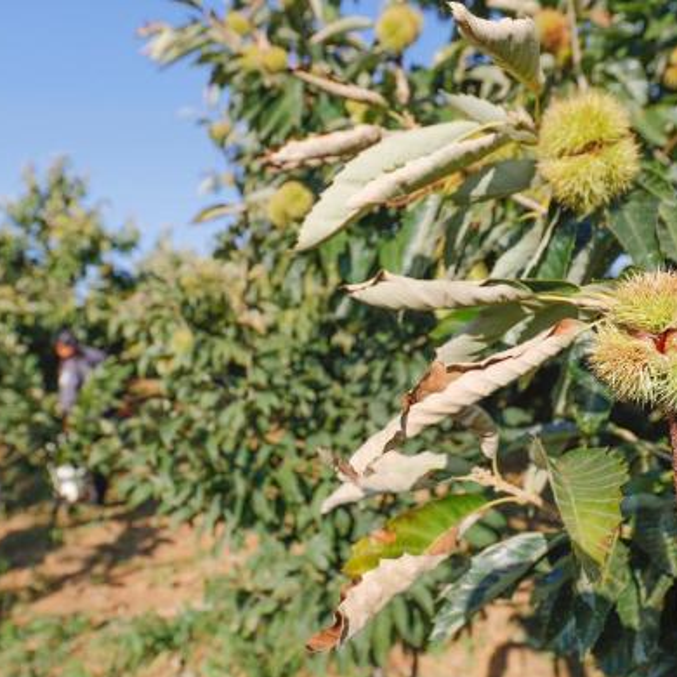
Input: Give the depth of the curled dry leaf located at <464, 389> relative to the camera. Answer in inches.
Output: 15.6 inches
